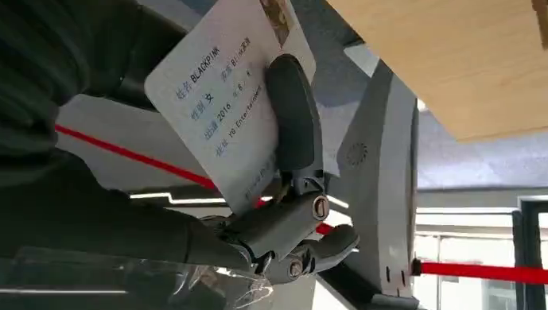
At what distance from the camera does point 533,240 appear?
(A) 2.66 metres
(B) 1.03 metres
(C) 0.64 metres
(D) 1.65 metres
(A)
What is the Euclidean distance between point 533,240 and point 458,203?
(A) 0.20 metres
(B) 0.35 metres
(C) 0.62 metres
(C)
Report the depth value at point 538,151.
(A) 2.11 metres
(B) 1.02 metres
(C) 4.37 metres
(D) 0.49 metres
(A)
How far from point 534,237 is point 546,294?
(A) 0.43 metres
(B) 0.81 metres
(A)
